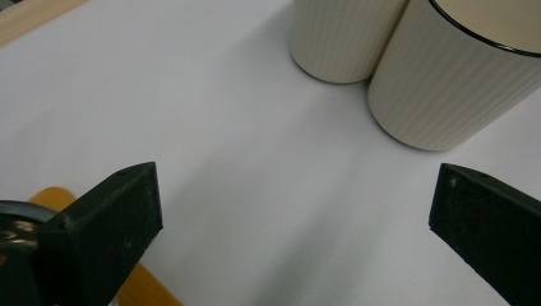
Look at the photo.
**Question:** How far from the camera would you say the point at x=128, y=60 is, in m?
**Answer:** Roughly 0.243 m.

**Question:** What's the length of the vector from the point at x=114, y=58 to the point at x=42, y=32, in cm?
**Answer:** Just about 8.0 cm.

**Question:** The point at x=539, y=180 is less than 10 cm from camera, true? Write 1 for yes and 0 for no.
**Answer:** 0

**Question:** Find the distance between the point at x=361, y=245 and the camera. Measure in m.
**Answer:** That's 0.174 m.

